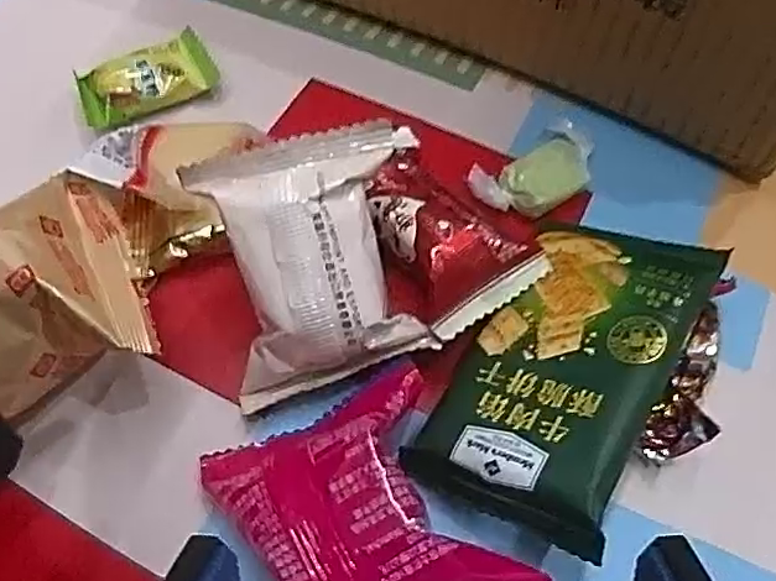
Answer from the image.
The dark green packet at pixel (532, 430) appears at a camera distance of 163 millimetres.
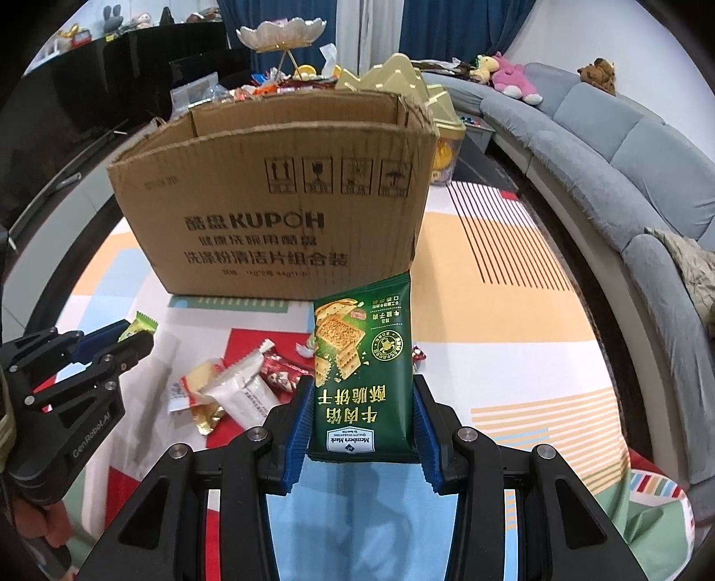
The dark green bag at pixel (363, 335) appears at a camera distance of 118 millimetres.
